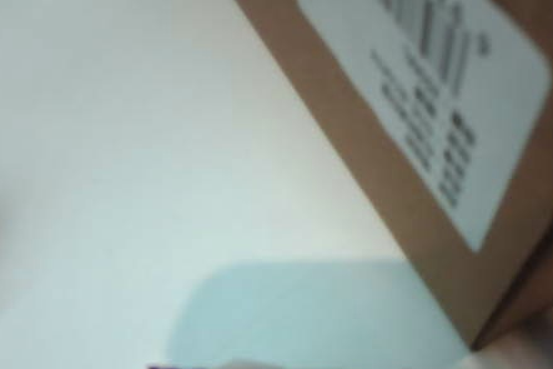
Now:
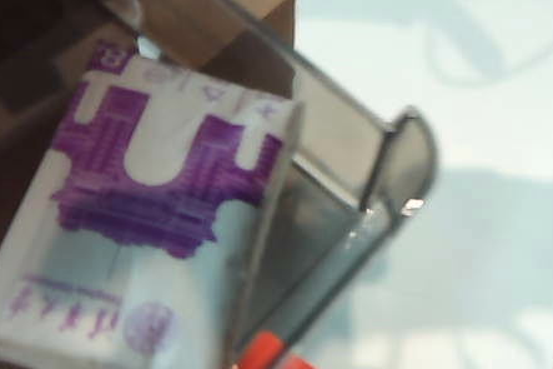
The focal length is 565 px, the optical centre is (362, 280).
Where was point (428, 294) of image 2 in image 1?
out of view
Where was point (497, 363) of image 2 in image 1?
out of view
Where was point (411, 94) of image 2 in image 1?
out of view
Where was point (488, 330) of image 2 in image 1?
out of view
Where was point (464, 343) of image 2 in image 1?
out of view
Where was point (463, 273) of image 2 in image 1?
out of view
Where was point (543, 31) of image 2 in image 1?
out of view
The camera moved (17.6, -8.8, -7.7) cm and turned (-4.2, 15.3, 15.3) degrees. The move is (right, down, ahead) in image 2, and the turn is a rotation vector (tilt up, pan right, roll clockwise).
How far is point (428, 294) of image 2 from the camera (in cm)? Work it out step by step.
In image 1: out of view, so can't triangulate
Depth: about 26.1 cm
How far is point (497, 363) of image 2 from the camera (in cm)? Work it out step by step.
In image 1: out of view, so can't triangulate
Depth: about 25.6 cm
